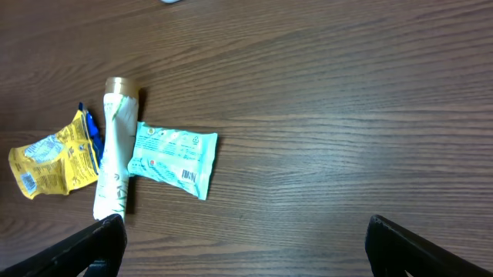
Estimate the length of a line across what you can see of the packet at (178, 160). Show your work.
Actual size ≈ 11.2 cm
Endpoints: (133, 151), (211, 167)
Size in the image = √((211 − 133)² + (167 − 151)²) = 80 px
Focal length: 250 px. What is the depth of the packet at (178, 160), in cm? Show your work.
Distance from the camera = focal length × actual size / size in the image = 250 × 11.2 / 80 = 35.0 cm
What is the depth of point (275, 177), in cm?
31.1
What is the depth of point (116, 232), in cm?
9.0
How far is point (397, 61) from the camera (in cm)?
29.4
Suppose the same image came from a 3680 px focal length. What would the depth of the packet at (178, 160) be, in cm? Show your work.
Distance from the camera = focal length × actual size / size in the image = 3680 × 11.2 / 80 = 515.2 cm
